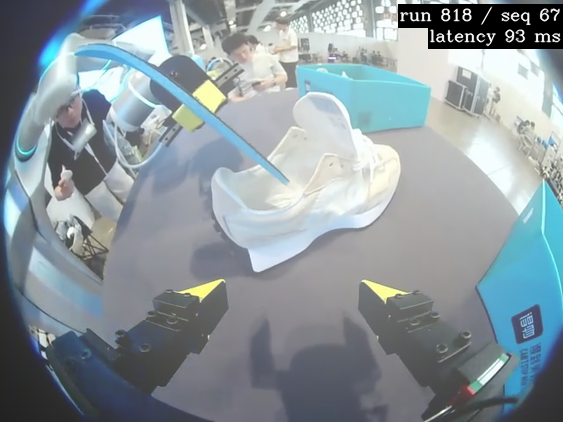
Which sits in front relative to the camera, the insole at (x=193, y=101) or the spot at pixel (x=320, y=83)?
It's the insole at (x=193, y=101).
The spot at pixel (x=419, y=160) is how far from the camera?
It's 12.9 inches away.
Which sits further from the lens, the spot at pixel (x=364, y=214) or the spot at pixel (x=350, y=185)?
The spot at pixel (x=364, y=214) is the farther one.
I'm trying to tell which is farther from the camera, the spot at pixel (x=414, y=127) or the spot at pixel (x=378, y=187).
The spot at pixel (x=414, y=127) is farther.
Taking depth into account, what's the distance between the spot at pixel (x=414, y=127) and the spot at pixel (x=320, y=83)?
Just about 12.1 inches.
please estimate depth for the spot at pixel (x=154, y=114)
109.2 inches or so.
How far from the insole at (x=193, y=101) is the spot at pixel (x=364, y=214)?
Somewhere around 8.9 inches.
